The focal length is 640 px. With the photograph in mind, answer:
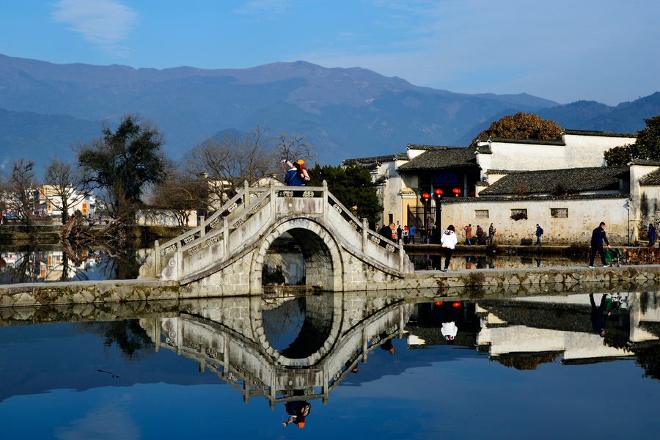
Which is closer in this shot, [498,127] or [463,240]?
[463,240]

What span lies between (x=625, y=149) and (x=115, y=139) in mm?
47105

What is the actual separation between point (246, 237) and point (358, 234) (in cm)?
357

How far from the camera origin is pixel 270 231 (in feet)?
60.8

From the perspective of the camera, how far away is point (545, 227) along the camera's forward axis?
39844mm

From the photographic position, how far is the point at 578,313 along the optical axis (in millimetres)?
16688

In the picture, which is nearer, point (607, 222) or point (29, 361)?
point (29, 361)

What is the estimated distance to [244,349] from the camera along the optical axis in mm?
12352

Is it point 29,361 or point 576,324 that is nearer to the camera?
point 29,361

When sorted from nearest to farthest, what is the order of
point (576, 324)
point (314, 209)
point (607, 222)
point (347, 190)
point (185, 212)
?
point (576, 324) → point (314, 209) → point (607, 222) → point (347, 190) → point (185, 212)

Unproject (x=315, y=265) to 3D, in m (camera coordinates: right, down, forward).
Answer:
(-0.46, 1.46, 20.52)

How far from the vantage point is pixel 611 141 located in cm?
5009

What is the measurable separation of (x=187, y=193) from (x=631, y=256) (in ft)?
108

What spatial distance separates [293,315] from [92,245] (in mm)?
40098

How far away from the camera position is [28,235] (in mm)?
58188

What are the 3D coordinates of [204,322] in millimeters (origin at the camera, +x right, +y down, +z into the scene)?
(-2890, 2364, 14883)

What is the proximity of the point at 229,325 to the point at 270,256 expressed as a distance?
21905 mm

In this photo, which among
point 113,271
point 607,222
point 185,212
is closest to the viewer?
point 113,271

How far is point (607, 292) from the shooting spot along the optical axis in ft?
68.7

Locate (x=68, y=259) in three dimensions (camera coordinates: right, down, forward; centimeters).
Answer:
(-1467, 220, 3612)

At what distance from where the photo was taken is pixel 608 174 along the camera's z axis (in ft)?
130

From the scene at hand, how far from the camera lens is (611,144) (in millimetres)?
50219

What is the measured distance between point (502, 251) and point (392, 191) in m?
16.2
